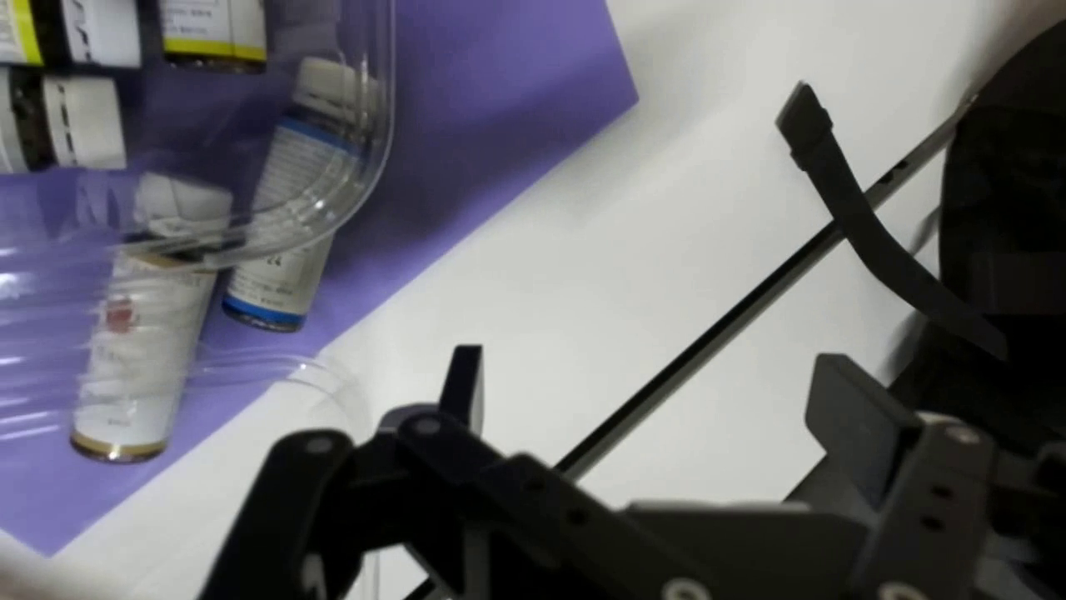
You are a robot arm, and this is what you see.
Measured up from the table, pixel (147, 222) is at 0.021 metres.
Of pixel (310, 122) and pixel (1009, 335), pixel (1009, 335) is higher.
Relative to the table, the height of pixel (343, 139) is 0.024 metres.
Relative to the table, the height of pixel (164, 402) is 0.023 metres.
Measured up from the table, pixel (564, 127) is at 0.000 metres.
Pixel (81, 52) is 0.020 metres above the table.
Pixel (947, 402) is 0.046 metres above the table.
